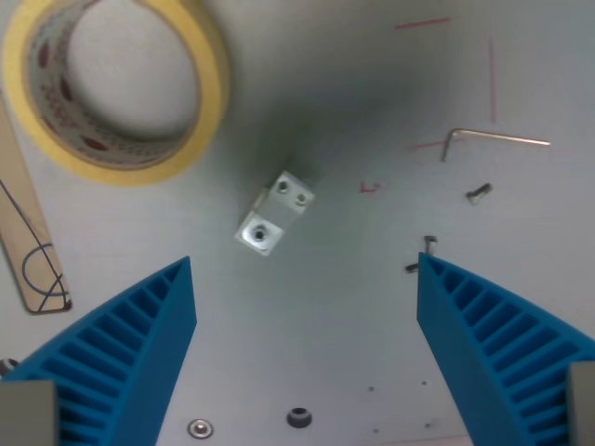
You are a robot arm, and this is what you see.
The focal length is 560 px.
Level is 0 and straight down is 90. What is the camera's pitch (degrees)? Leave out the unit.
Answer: 68
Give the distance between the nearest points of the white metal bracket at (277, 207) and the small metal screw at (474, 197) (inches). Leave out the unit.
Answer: 3.7
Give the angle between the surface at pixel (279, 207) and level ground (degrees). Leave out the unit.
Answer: 20
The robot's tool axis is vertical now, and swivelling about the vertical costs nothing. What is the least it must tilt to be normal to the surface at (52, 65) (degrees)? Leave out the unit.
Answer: 88
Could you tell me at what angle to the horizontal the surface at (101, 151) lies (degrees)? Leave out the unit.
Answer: 89
